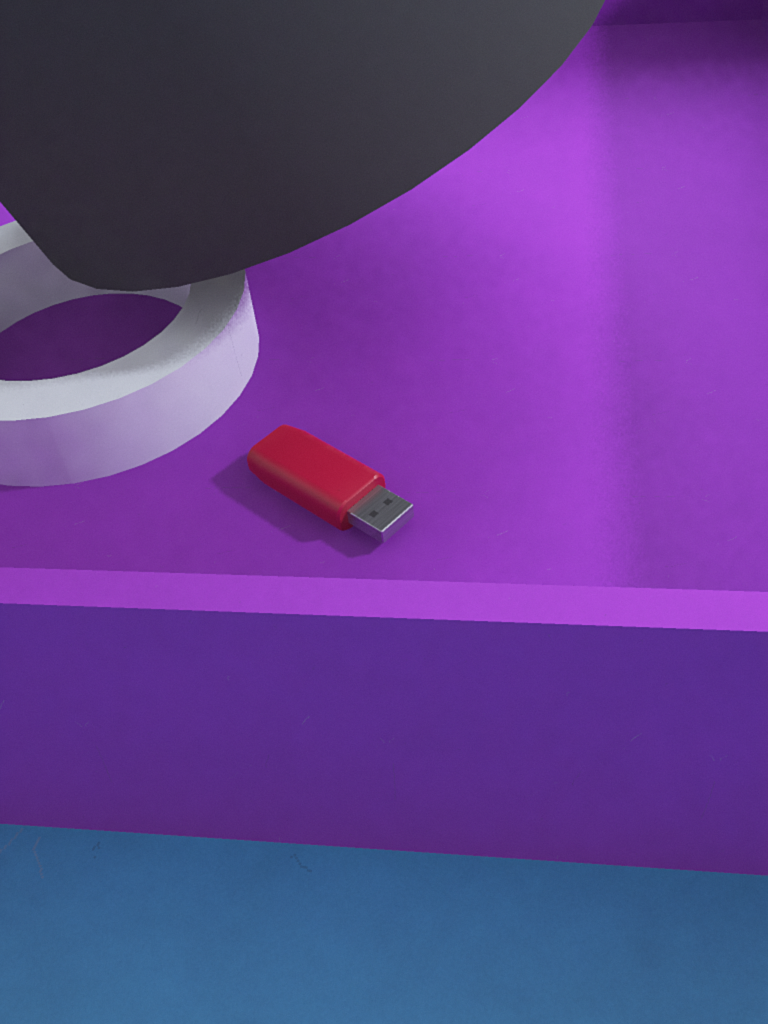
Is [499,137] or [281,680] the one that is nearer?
[281,680]

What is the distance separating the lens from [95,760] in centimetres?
20.5

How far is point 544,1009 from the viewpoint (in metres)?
0.193

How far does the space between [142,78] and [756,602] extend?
169mm

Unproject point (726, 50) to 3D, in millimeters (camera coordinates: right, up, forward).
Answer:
(142, 192, 450)

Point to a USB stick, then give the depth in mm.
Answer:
(328,483), 274 mm

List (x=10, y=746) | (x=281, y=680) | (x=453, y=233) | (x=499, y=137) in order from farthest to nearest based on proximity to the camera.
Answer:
(x=499, y=137) → (x=453, y=233) → (x=10, y=746) → (x=281, y=680)

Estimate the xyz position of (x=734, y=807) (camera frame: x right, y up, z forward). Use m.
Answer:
(0.062, -0.052, 0.191)

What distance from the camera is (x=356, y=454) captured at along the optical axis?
0.970 feet

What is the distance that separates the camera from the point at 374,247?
14.47 inches

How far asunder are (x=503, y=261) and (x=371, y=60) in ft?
0.409

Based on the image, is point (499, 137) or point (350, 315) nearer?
point (350, 315)

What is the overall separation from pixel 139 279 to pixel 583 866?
0.182m

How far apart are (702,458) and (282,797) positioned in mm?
145

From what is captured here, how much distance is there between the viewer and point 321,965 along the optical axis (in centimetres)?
20.2

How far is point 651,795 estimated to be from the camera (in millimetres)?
191

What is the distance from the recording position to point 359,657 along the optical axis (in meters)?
0.171

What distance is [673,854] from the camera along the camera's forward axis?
0.205 meters
